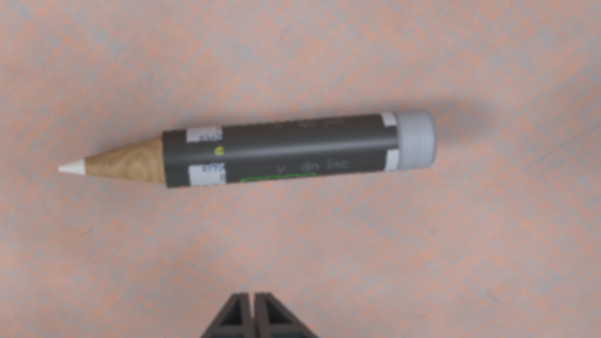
Which way is the point at <8, 36>, left or right of the gripper jaws?

Left.

Teleop check — nudging the hand 3 in forward, would it still be short of the marker at <272, 150>? True or false?

False.

From the jaws, how far left or right is the marker at <272, 150>?

Right: 0.4 in.

Determine the axial distance between the fingertips and the point at <8, 36>.

About 2.7 in.

